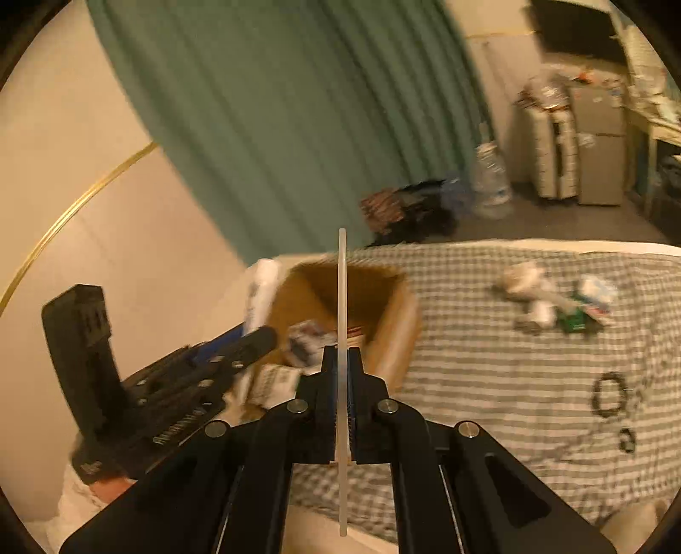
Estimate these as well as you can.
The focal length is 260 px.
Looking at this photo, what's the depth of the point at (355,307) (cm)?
Estimated at 50.0 centimeters.
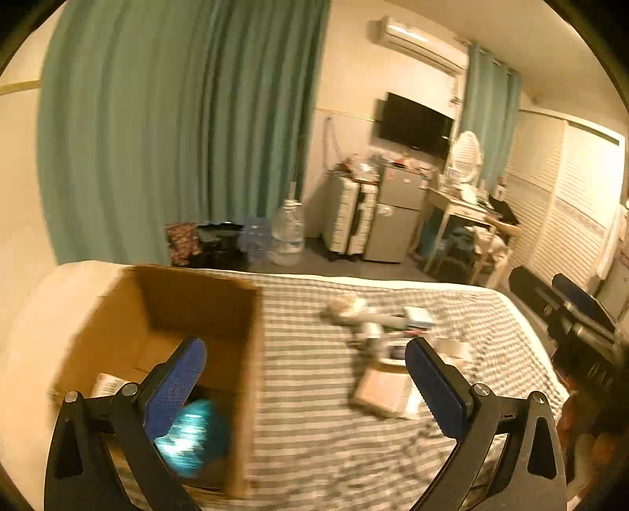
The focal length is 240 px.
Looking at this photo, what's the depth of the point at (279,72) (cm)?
Estimated at 142.3 centimeters.
